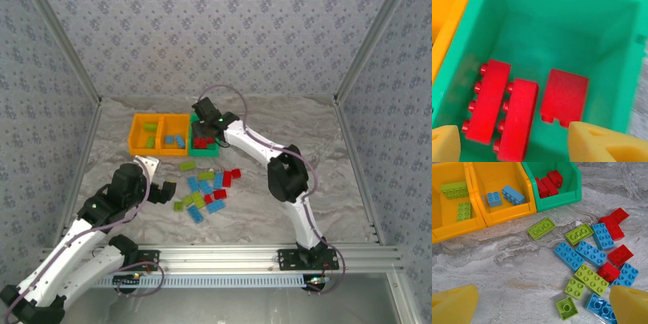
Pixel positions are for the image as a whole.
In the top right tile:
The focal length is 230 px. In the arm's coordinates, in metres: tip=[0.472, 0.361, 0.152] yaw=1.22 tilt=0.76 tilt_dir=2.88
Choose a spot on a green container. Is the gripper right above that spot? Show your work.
Green container: pixel (556, 19)
Where the gripper would land: (523, 128)
Gap right in the image ≈ 0.034 m
Gap up in the image ≈ 0.094 m
Image right, in the arm's axes = (cos(yaw), sin(yaw)) = (cos(1.22), sin(1.22)) = (0.344, 0.939)
Image up, in the arm's axes = (-sin(yaw), cos(yaw)) = (-0.939, 0.344)
Move = gap right × image right + gap up × image up = 0.034 × (0.344, 0.939) + 0.094 × (-0.939, 0.344) = (-0.077, 0.064) m
New position = tip + move = (0.472, 0.361) + (-0.077, 0.064) = (0.395, 0.425) m
Length of the move = √((-0.077)² + 0.064²) = 0.100 m
Lined up (within 0.02 m)? 0.100 ≥ 0.02, so no
